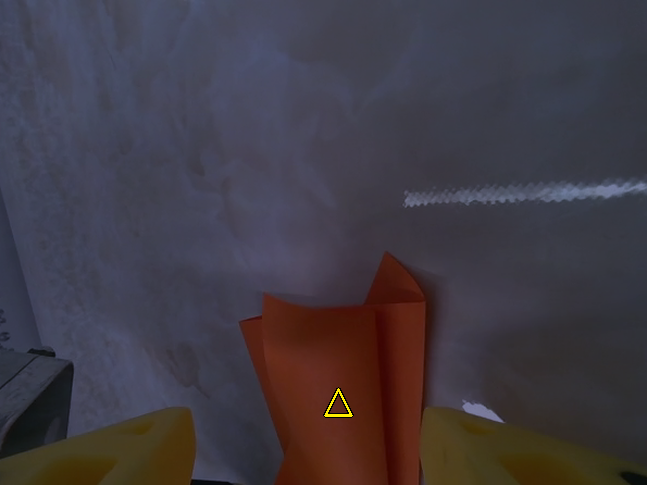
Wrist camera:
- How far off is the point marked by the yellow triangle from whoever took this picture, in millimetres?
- ~112 millimetres.
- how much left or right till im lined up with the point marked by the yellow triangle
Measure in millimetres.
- Right: 8 millimetres.
